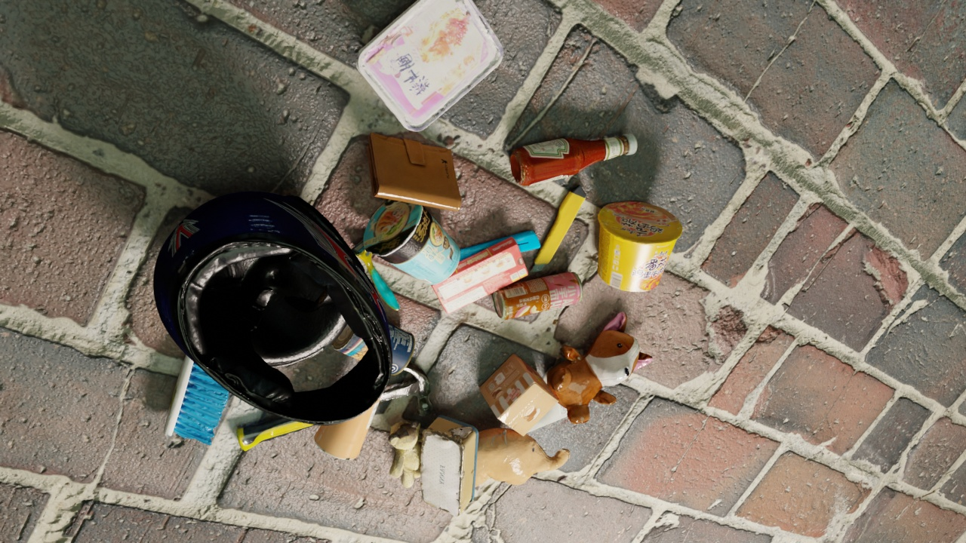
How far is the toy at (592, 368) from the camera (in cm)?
127.4
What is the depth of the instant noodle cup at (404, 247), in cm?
103.8
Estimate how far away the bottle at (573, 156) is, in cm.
108.6
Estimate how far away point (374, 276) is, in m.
1.062
